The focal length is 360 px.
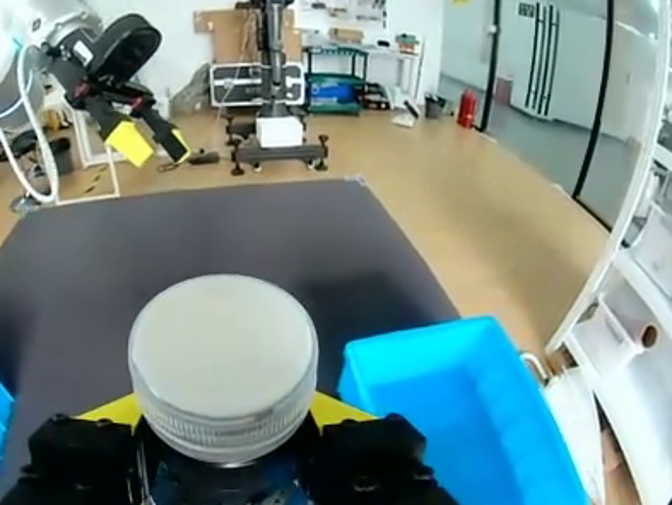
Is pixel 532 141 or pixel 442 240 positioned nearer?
pixel 442 240

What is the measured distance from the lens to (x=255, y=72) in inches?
121.85

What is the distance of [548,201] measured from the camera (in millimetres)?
2647

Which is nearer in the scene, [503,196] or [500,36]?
[503,196]

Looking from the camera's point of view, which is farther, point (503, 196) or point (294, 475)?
point (503, 196)

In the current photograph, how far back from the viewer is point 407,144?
3104mm

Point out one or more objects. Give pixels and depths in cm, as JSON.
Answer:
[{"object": "grey cap", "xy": [223, 363], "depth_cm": 6.9}]

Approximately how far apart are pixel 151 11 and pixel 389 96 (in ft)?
9.448

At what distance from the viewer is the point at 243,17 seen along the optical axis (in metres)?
3.116

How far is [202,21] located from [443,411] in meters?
4.037

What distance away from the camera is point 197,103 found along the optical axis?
3.471m

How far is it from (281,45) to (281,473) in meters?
2.480

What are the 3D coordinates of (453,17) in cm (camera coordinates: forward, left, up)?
(378.7, -172.1, 293.8)

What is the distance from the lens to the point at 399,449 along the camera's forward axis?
7.9 cm

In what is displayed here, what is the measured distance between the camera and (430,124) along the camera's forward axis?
147.69 inches

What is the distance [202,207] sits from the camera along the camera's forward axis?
0.573 metres

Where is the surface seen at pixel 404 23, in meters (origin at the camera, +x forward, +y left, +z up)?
(3.866, -1.040, 2.834)

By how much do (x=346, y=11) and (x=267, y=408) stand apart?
4546 millimetres
